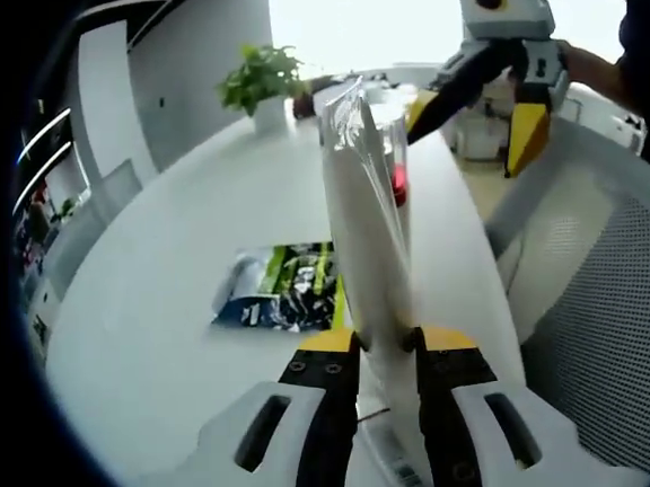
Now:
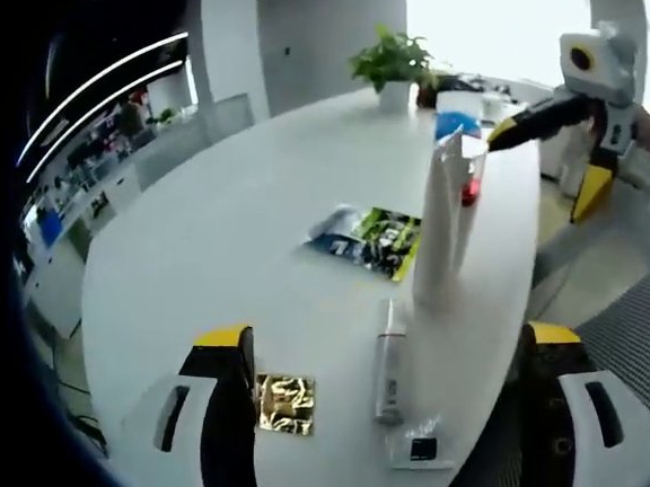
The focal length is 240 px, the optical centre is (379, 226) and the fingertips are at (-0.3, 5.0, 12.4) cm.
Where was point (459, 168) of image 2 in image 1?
[373, 145]
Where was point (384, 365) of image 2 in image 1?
[381, 456]
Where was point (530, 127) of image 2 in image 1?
[454, 92]
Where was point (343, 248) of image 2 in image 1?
[257, 314]
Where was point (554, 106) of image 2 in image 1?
[471, 60]
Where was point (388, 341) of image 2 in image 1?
[367, 426]
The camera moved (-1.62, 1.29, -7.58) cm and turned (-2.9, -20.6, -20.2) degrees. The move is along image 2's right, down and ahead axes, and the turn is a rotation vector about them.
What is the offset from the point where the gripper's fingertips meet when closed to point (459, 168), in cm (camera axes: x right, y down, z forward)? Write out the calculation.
Same point in image 1: (373, 145)
Lens distortion: too large to triangulate
Depth by eye ≈ 15.7 cm
Right of the camera ≈ 5.6 cm
Down from the camera ≈ -4.0 cm
From the fingertips = (right, down, depth) - fingertips = (5.6, -4.0, 15.7) - (-0.3, 5.0, 12.4) = (5.9, -9.0, 3.3) cm
Between the fingers? no
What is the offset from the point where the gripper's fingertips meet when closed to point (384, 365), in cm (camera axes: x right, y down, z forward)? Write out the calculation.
Same point in image 1: (381, 456)
Lens distortion: too large to triangulate
Depth by eye ≈ 17.9 cm
Right of the camera ≈ 0.5 cm
Down from the camera ≈ 11.9 cm
From the fingertips = (right, down, depth) - fingertips = (0.5, 11.9, 17.9) - (-0.3, 5.0, 12.4) = (0.8, 6.9, 5.5) cm
Between the fingers? no
